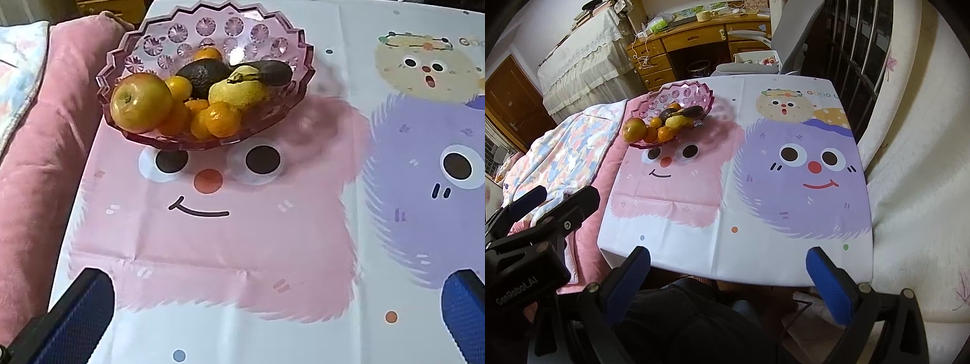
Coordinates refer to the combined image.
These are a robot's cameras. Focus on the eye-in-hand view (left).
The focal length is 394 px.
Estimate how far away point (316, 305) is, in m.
0.371
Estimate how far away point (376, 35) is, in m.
0.609
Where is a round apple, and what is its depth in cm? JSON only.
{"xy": [141, 109], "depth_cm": 37.5}
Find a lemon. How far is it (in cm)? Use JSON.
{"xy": [241, 93], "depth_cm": 43.3}
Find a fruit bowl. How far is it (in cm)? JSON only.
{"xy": [206, 36], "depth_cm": 55.9}
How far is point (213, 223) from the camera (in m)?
0.424
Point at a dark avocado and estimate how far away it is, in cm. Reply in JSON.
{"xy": [203, 75], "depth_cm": 48.0}
